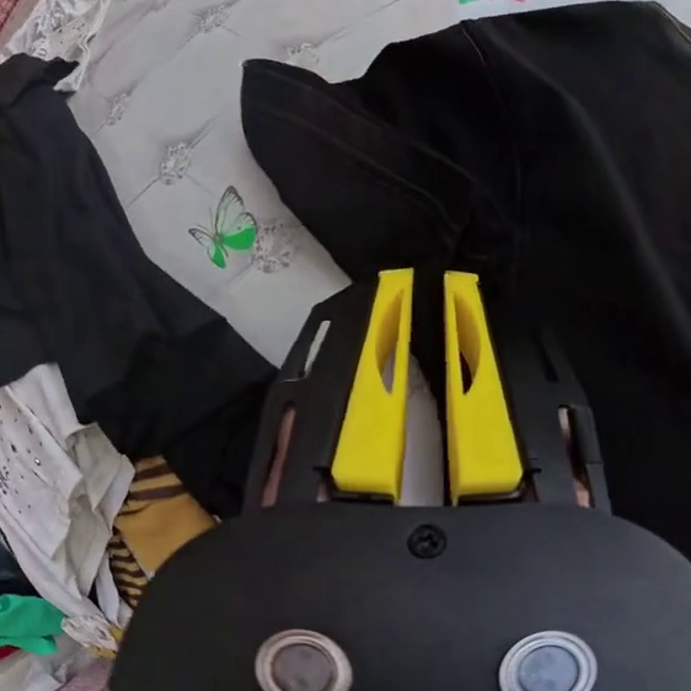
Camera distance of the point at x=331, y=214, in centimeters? approximately 17.5 centimeters
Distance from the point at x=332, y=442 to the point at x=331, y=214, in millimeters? approximately 135 millimeters
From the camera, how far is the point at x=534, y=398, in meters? approximately 0.072 meters
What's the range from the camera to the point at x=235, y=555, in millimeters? approximately 56 millimeters
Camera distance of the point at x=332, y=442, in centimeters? approximately 7.5 centimeters
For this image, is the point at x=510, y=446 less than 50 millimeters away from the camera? no
